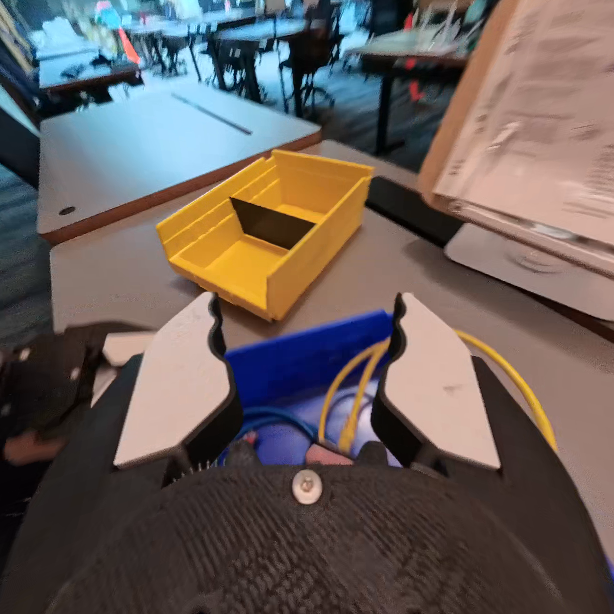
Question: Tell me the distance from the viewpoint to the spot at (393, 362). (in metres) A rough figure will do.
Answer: roughly 0.08 m

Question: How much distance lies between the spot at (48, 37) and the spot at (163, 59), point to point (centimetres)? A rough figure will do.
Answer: roughly 163 cm

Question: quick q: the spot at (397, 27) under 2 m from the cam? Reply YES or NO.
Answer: NO

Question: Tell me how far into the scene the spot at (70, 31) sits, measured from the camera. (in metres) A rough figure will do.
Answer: roughly 4.05 m

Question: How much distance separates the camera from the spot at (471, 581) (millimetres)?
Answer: roughly 39 mm

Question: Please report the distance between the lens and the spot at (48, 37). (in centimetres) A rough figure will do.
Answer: roughly 406 cm

